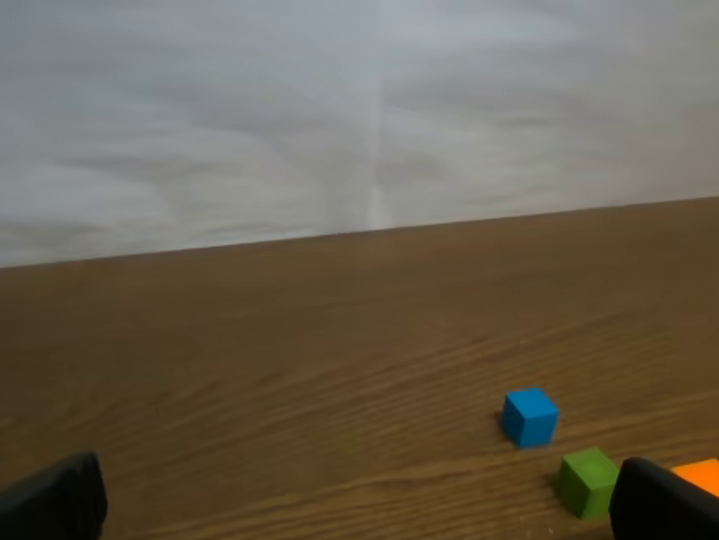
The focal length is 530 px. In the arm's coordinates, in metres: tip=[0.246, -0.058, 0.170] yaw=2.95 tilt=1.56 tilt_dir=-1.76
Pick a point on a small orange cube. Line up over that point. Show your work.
Small orange cube: at (710, 473)
Where the gripper would land: below the picture
Error right in the picture ≈ 0.162 m
Error up in the picture ≈ 0.119 m
Picture right, in the arm's axes = (cos(yaw), sin(yaw)) = (cos(2.95), sin(2.95)) = (-0.982, 0.190)
Picture up, in the arm's axes = (-sin(yaw), cos(yaw)) = (-0.190, -0.982)
Move = error right × picture right + error up × picture up = 0.162 × (-0.982, 0.190) + 0.119 × (-0.190, -0.982) = (-0.182, -0.086) m
New position = tip + move = (0.246, -0.058) + (-0.182, -0.086) = (0.064, -0.144) m
Length of the move = √((-0.182)² + (-0.086)²) = 0.201 m
Lined up before moving (within 0.02 m)? 0.201 ≥ 0.02, so no
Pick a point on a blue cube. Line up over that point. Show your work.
Blue cube: at (529, 416)
Where the gripper would land: below the picture
Error right in the picture ≈ 0.106 m
Error up in the picture ≈ 0.208 m
Picture right, in the arm's axes = (cos(yaw), sin(yaw)) = (cos(2.95), sin(2.95)) = (-0.982, 0.190)
Picture up, in the arm's axes = (-sin(yaw), cos(yaw)) = (-0.190, -0.982)
Move = error right × picture right + error up × picture up = 0.106 × (-0.982, 0.190) + 0.208 × (-0.190, -0.982) = (-0.144, -0.184) m
New position = tip + move = (0.246, -0.058) + (-0.144, -0.184) = (0.102, -0.242) m
Length of the move = √((-0.144)² + (-0.184)²) = 0.234 m
Lined up before moving (within 0.02 m)? 0.234 ≥ 0.02, so no
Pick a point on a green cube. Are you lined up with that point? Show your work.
Green cube: at (589, 472)
Where the gripper would land: below the picture
Error right in the picture ≈ 0.132 m
Error up in the picture ≈ 0.164 m
Picture right, in the arm's axes = (cos(yaw), sin(yaw)) = (cos(2.95), sin(2.95)) = (-0.982, 0.190)
Picture up, in the arm's axes = (-sin(yaw), cos(yaw)) = (-0.190, -0.982)
Move = error right × picture right + error up × picture up = 0.132 × (-0.982, 0.190) + 0.164 × (-0.190, -0.982) = (-0.161, -0.136) m
New position = tip + move = (0.246, -0.058) + (-0.161, -0.136) = (0.085, -0.194) m
Length of the move = √((-0.161)² + (-0.136)²) = 0.211 m
Lined up (within 0.02 m)? 0.211 ≥ 0.02, so no
